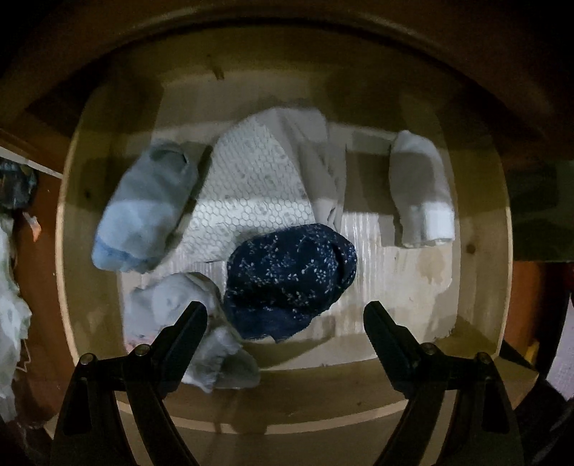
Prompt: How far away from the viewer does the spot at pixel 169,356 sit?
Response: 6.6 cm.

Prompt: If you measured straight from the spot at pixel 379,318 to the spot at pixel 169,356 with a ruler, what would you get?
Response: 8.9 cm.

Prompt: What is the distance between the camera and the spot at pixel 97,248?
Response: 10.8 cm.

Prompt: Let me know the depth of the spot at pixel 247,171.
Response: 13.2 cm.

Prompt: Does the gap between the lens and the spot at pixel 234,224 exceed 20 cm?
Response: No.

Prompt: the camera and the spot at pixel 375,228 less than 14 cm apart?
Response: No.

